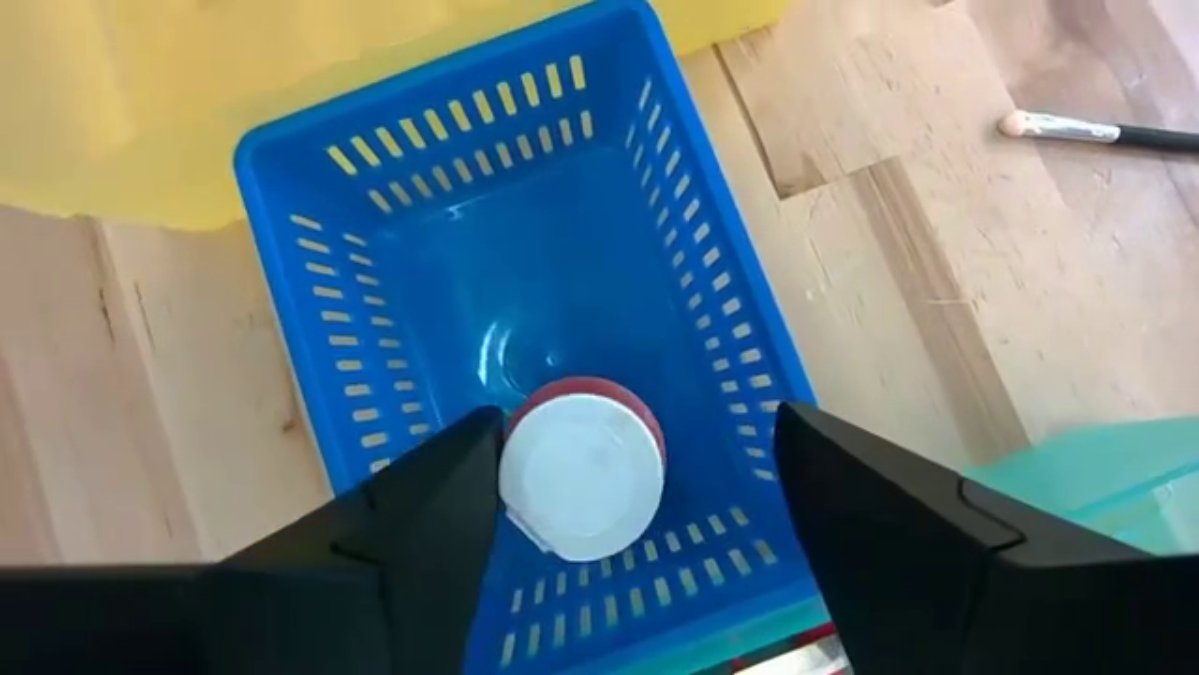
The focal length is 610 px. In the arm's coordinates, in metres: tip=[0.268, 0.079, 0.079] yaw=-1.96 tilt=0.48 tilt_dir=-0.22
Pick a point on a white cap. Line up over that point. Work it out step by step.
White cap: pixel (583, 467)
Where the gripper would land: (655, 436)
Offset right in the image ≈ -0.011 m
Offset up in the image ≈ -0.005 m
Image right, in the arm's axes = (cos(yaw), sin(yaw)) = (cos(-1.96), sin(-1.96)) = (-0.379, -0.925)
Image up, in the arm's axes = (-sin(yaw), cos(yaw)) = (0.925, -0.379)
Move = offset right * image right + offset up * image up = -0.011 * (-0.379, -0.925) + (-0.005) * (0.925, -0.379) = (0.000, 0.012) m
New position = tip + move = (0.268, 0.079) + (0.000, 0.012) = (0.268, 0.091) m
Length of the move = sqrt(0.000^2 + 0.012^2) = 0.012 m
Lined up already (within 0.02 m)? 0.012 < 0.02, so yes
